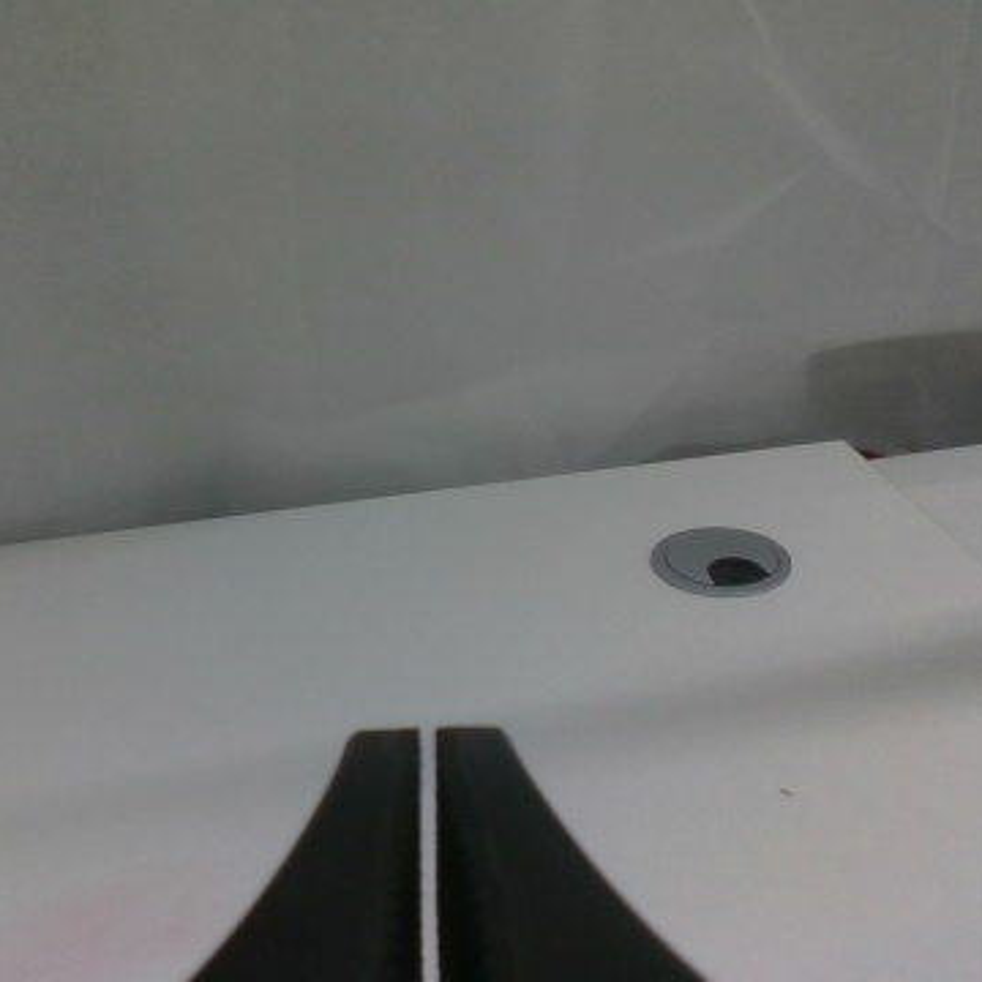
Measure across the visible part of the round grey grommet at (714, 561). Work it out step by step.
Real size: about 5.6 cm
Opposite edges: (653, 561), (789, 561)
Apparent size = 789 - 653 = 136 px
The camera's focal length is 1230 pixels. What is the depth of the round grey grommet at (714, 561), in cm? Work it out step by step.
Depth = focal length * real size / apparent size = 1230 * 5.6 / 136 = 50.6 cm
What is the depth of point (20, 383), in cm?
56.3
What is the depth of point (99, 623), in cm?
51.7
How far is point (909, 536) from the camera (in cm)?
54.0
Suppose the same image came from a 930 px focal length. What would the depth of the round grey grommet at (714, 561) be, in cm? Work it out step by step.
Depth = focal length * real size / apparent size = 930 * 5.6 / 136 = 38.3 cm
